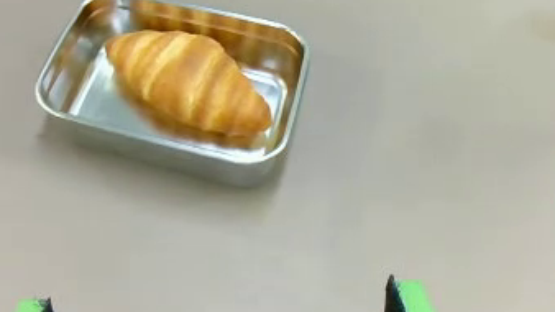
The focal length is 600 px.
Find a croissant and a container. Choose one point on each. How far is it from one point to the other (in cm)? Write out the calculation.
Croissant: pixel (181, 73), depth ≈ 43.6 cm
Container: pixel (82, 97), depth ≈ 47.5 cm
Gap across the image ≈ 8.3 cm
Depth gap = 47.5 - 43.6 = 3.9 cm
Total distance = √(gap across the image² + depth gap²) = √(8.3² + 3.9²) = 9.2 cm
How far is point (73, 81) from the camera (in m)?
0.46
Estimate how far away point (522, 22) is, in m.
0.54
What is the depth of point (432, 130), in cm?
46.8
